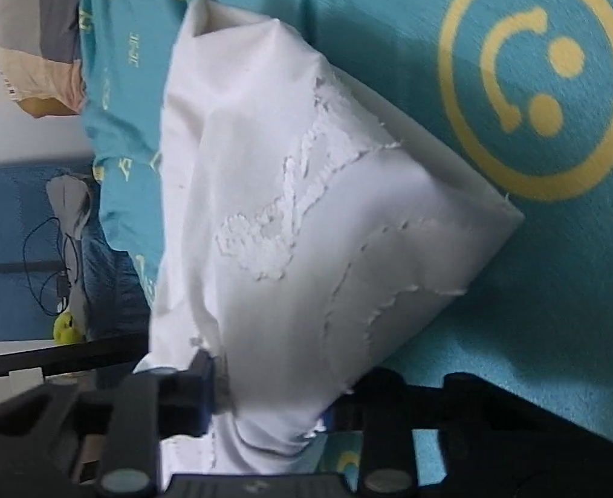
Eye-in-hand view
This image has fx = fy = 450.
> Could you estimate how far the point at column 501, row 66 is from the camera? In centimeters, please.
~12.4 cm
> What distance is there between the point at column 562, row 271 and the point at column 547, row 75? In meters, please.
~0.057 m
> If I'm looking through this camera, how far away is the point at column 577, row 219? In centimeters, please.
~11.0 cm
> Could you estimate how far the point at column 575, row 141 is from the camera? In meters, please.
~0.108 m
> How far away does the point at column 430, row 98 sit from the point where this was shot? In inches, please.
~5.9 in
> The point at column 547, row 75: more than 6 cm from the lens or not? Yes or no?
yes
